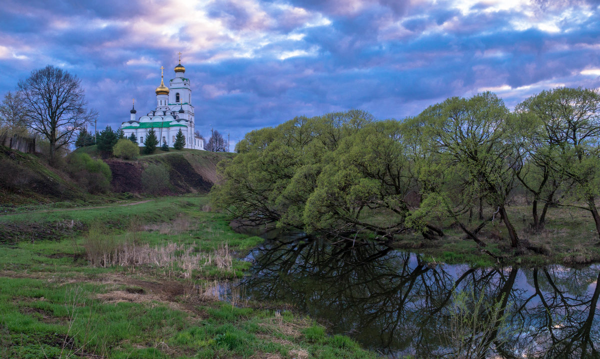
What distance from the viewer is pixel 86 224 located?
20.5m

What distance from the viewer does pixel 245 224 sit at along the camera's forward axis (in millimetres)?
32469

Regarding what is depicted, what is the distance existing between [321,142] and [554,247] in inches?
609

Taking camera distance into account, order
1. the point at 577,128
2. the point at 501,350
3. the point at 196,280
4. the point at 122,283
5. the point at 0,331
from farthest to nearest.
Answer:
1. the point at 577,128
2. the point at 196,280
3. the point at 122,283
4. the point at 501,350
5. the point at 0,331

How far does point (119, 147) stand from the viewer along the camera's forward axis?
54.2 metres

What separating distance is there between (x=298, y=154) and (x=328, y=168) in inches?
198

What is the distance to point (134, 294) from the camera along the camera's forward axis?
395 inches

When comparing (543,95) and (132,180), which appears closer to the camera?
(543,95)

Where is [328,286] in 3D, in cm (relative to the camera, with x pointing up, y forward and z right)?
(-447, 1416, 121)

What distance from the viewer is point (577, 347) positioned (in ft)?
29.7

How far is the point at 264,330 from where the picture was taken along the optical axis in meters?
8.70

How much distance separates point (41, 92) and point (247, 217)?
26.8 metres

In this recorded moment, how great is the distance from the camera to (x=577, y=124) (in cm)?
1742

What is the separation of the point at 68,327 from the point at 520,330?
11339mm

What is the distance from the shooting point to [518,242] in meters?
18.0

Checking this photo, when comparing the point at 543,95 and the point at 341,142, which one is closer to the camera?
the point at 543,95

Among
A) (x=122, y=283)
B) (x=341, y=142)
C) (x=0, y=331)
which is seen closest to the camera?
(x=0, y=331)

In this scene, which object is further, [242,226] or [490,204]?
[242,226]

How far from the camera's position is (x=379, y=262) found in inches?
738

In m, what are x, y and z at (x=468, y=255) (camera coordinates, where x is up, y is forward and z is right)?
(-4.11, 18.23, 9.12)

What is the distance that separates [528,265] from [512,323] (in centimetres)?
774

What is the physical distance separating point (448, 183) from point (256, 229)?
57.9 ft

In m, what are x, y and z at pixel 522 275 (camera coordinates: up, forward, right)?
(-4.40, 15.53, 10.25)
